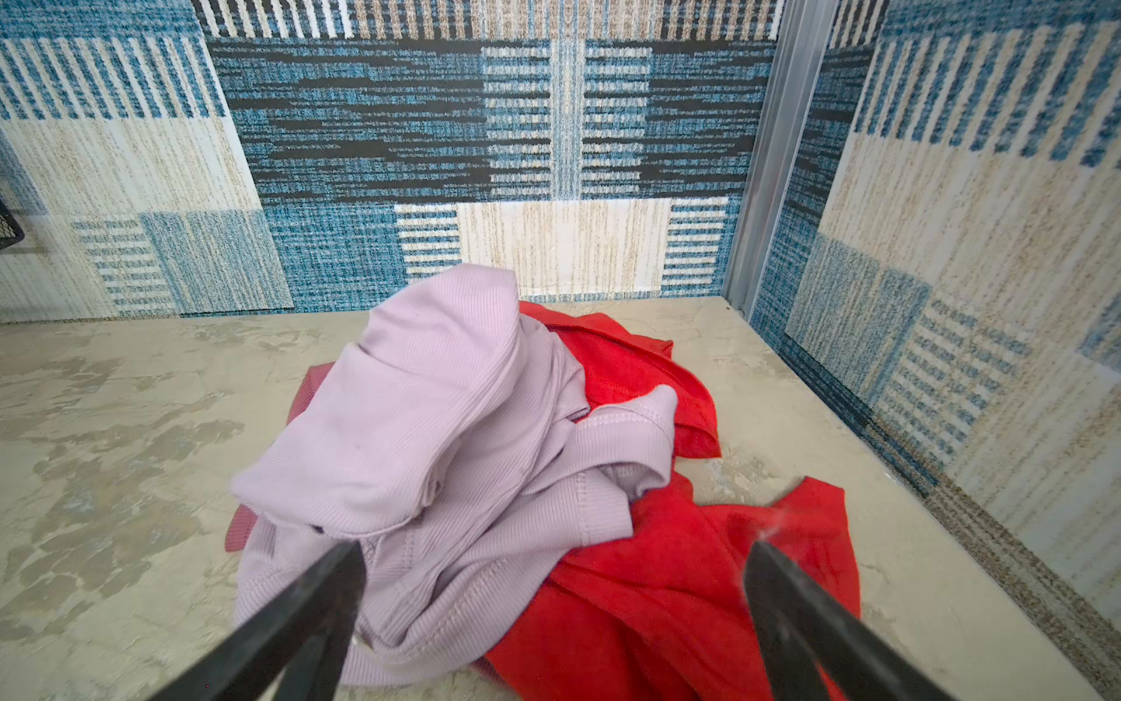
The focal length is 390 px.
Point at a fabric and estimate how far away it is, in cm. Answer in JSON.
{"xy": [632, 624], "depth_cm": 16.0}
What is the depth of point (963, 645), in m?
0.188
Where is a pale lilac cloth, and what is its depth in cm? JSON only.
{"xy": [434, 458], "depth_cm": 15.5}
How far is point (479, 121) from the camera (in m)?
0.416
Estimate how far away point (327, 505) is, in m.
0.159
